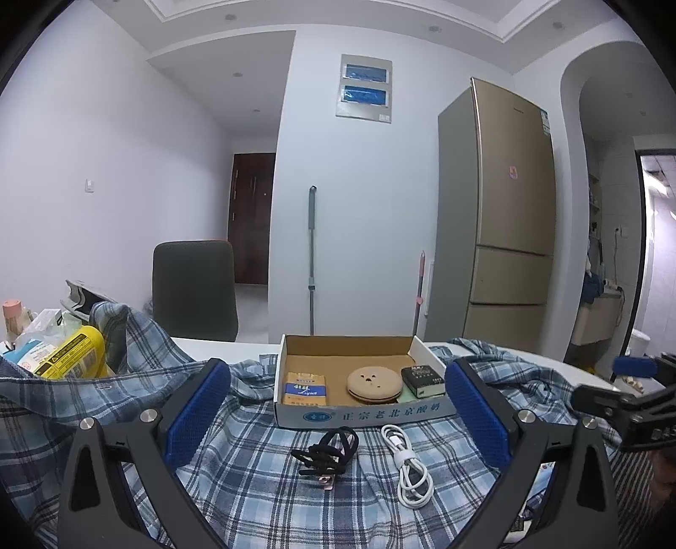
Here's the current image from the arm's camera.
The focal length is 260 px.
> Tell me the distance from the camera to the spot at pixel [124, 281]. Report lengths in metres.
1.55 meters
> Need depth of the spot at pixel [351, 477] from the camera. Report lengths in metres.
0.20 meters
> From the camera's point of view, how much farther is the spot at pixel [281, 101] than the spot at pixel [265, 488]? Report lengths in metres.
2.25 meters
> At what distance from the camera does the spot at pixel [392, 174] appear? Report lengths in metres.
1.37 meters
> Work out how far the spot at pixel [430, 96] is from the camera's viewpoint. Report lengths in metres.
1.26 meters
